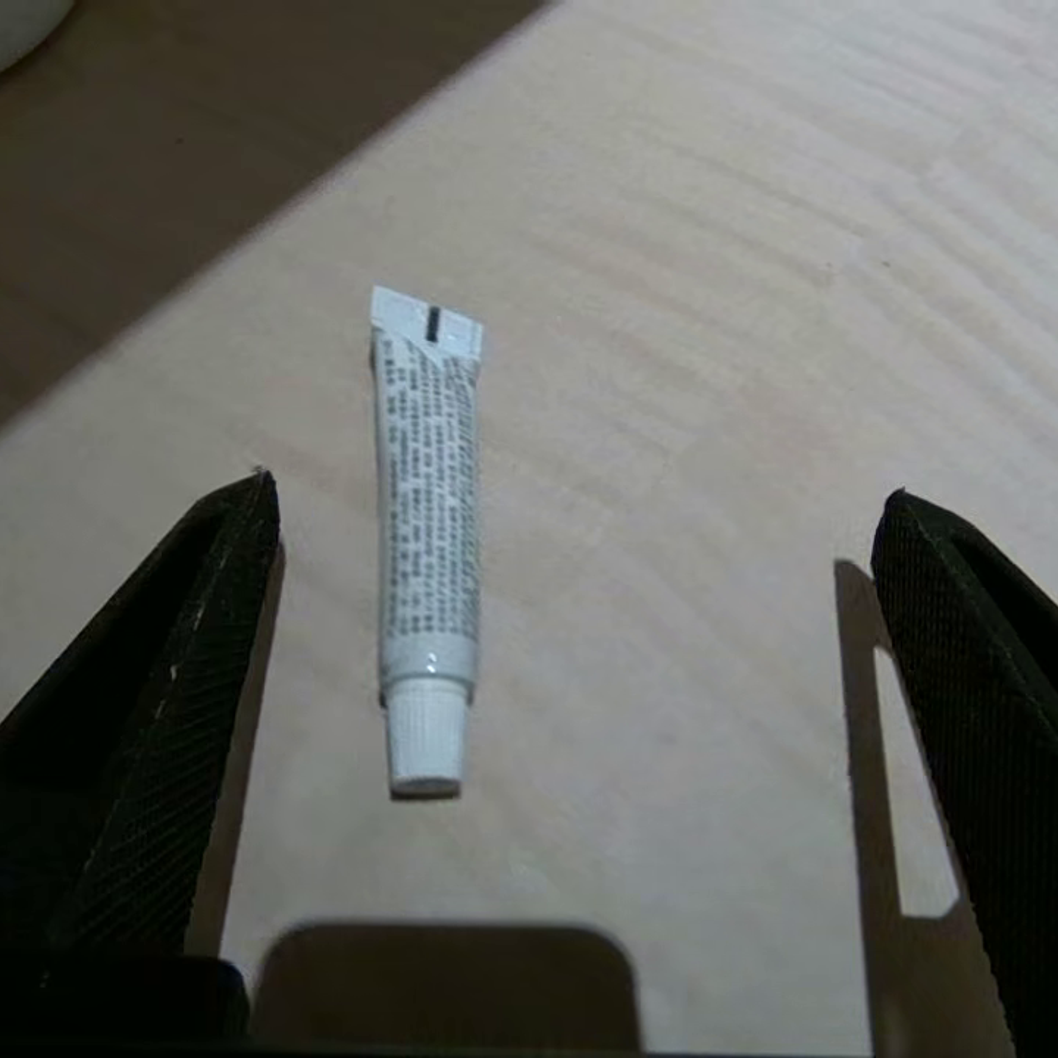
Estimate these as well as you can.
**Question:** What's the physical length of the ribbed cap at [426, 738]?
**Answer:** approximately 14mm

